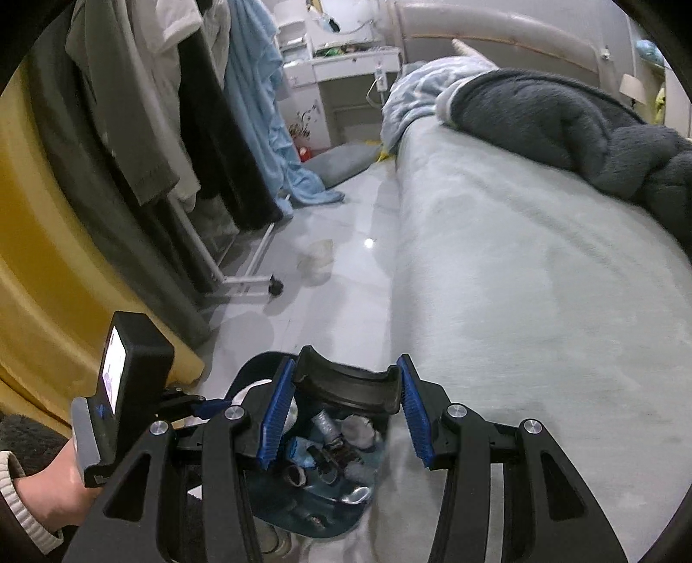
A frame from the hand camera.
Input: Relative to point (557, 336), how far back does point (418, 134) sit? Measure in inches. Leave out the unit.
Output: 13.8
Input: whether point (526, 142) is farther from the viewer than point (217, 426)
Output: Yep.
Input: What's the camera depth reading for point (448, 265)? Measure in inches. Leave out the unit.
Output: 8.4
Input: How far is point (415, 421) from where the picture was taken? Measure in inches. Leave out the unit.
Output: 3.3
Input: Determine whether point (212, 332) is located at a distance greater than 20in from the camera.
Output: Yep.
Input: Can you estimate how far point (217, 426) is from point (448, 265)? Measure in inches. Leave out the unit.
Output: 8.0
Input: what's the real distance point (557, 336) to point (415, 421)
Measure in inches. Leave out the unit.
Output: 4.8
